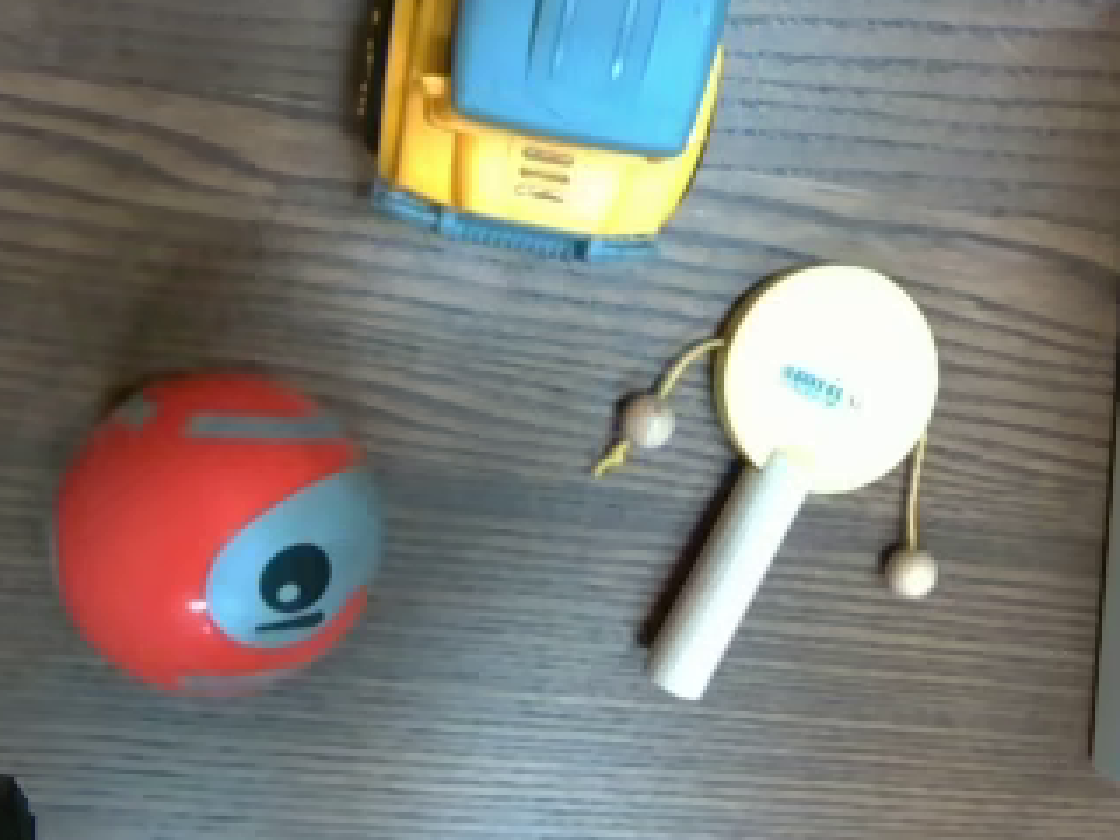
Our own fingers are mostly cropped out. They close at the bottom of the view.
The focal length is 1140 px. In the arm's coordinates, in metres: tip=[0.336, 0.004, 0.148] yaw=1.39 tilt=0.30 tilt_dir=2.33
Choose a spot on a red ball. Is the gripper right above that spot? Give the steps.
Red ball: at (215, 505)
Going straight down, the gripper lands at: (461, 436)
Offset right in the image ≈ -0.044 m
Offset up in the image ≈ 0.001 m
Image right, in the arm's axes = (cos(yaw), sin(yaw)) = (cos(1.39), sin(1.39)) = (0.180, 0.984)
Image up, in the arm's axes = (-sin(yaw), cos(yaw)) = (-0.984, 0.180)
Move = offset right · image right + offset up · image up = -0.044 · (0.180, 0.984) + 0.001 · (-0.984, 0.180) = (-0.009, -0.043) m
Target = tip + move = (0.336, 0.004) + (-0.009, -0.043) = (0.327, -0.039) m
Length of the move = √((-0.009)² + (-0.043)²) = 0.044 m
Lined up (within 0.02 m)? 0.044 ≥ 0.02, so no
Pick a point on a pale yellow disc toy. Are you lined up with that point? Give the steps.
Pale yellow disc toy: at (827, 372)
Going straight down, the gripper lands at: (461, 436)
Offset right in the image ≈ 0.079 m
Offset up in the image ≈ 0.013 m
Image right, in the arm's axes = (cos(yaw), sin(yaw)) = (cos(1.39), sin(1.39)) = (0.180, 0.984)
Image up, in the arm's axes = (-sin(yaw), cos(yaw)) = (-0.984, 0.180)
Move = offset right · image right + offset up · image up = 0.079 · (0.180, 0.984) + 0.013 · (-0.984, 0.180) = (0.001, 0.080) m
Target = tip + move = (0.336, 0.004) + (0.001, 0.080) = (0.337, 0.084) m
Length of the move = √(0.001² + 0.080²) = 0.080 m
Lined up (within 0.02 m)? 0.080 ≥ 0.02, so no
